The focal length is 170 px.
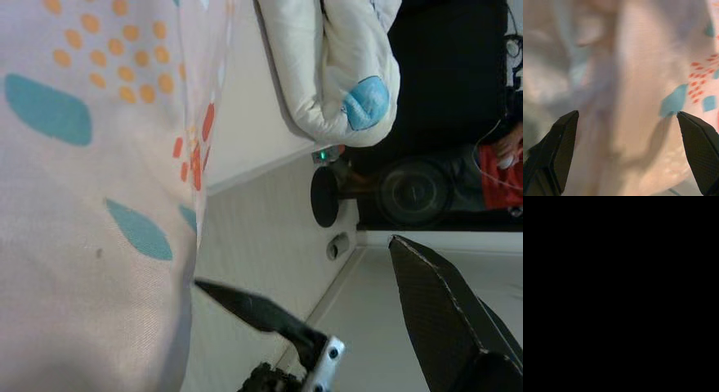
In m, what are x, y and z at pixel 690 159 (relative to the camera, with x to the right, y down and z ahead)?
(0.040, 0.035, 0.097)

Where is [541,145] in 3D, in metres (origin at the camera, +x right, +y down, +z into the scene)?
(-0.036, 0.022, 0.074)

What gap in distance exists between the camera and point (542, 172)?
65 mm

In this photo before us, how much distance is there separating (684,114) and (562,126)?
0.247 feet

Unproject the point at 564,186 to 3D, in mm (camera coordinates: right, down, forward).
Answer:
(-28, 43, 79)

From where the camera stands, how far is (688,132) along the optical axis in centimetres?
10.0

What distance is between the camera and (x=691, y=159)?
9.4 cm

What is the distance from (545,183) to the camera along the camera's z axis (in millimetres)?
67

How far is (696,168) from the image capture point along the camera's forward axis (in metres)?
0.089

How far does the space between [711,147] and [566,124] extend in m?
0.071

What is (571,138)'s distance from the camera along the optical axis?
92mm

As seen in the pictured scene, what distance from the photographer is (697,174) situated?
88 millimetres

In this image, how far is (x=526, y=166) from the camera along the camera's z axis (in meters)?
0.065

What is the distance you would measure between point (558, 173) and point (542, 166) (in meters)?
0.011

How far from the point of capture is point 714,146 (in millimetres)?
77
